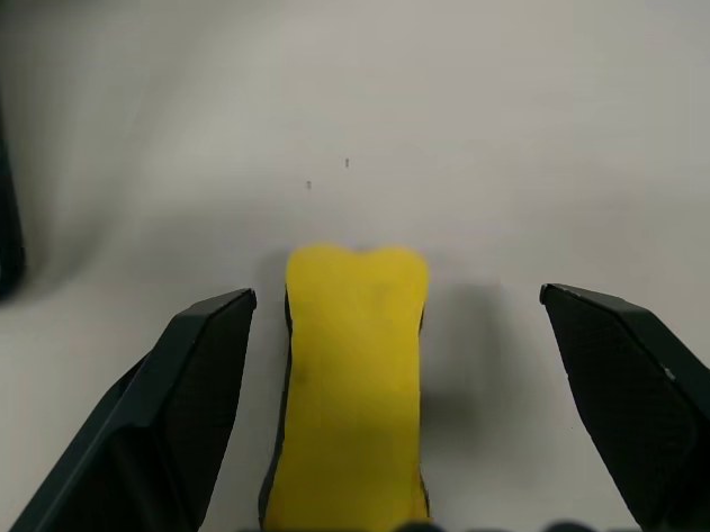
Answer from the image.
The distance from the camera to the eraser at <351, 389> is 9.3 centimeters.
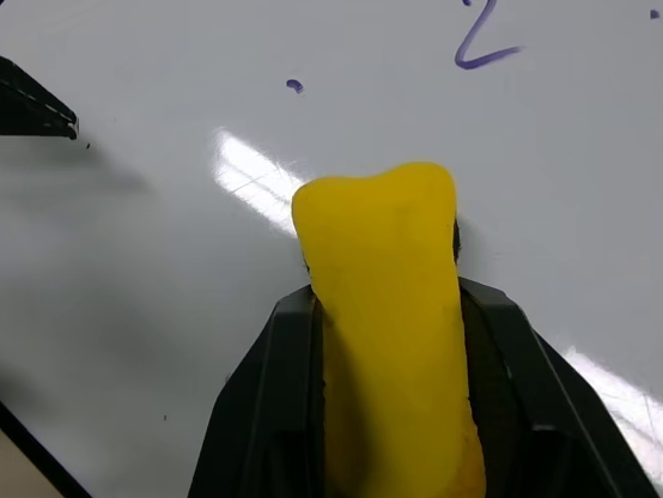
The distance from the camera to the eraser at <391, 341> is 8.6 centimeters.
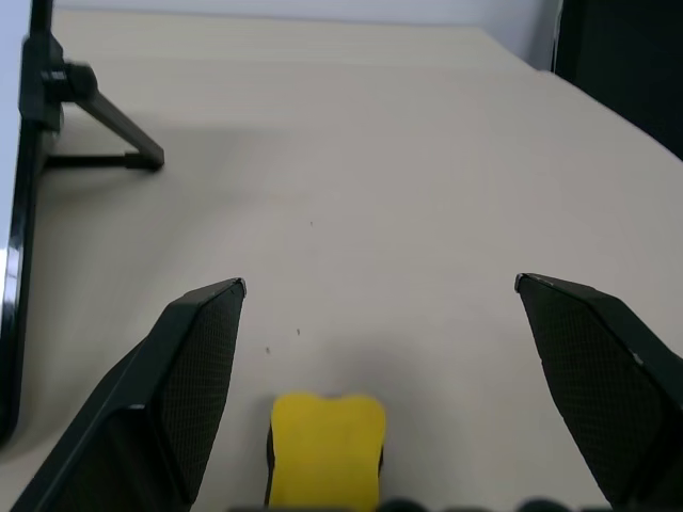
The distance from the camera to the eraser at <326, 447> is 12.3 centimeters.
